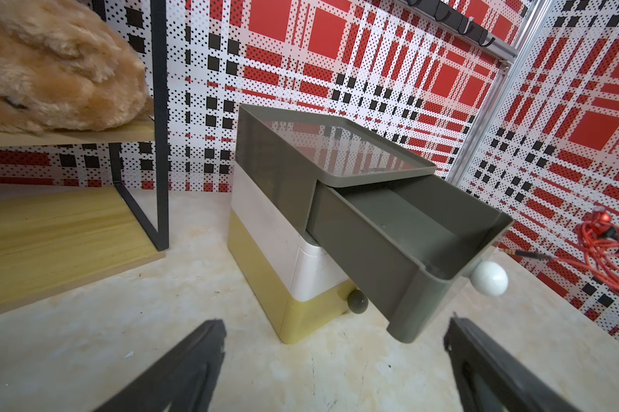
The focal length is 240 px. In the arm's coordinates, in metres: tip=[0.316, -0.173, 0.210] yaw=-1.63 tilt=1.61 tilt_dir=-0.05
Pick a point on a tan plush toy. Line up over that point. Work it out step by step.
Tan plush toy: at (61, 68)
Where the gripper would land: below the image
Offset right in the image ~ -0.214 m
Offset up in the image ~ 0.129 m
Image right, in the arm's axes = (cos(yaw), sin(yaw)) = (cos(-1.63), sin(-1.63)) = (-0.059, -0.998)
Image up, in the arm's axes = (-sin(yaw), cos(yaw)) = (0.998, -0.059)
Move = offset right * image right + offset up * image up = -0.214 * (-0.059, -0.998) + 0.129 * (0.998, -0.059) = (0.141, 0.206) m
Target = tip + move = (0.316, -0.173) + (0.141, 0.206) = (0.457, 0.033) m
Distance to move = sqrt(0.141**2 + 0.206**2) = 0.250 m
Lined up before the move (within 0.02 m)? 0.250 >= 0.02, so no
